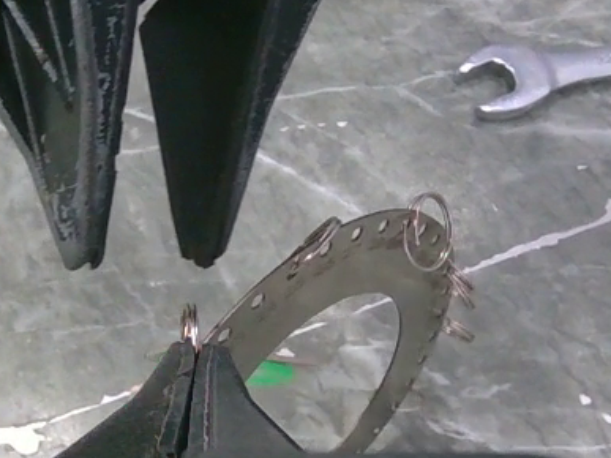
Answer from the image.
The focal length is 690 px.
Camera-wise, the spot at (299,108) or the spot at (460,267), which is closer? spot at (460,267)
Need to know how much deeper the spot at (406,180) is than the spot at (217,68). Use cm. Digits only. 17.2
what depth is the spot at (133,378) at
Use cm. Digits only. 30.6
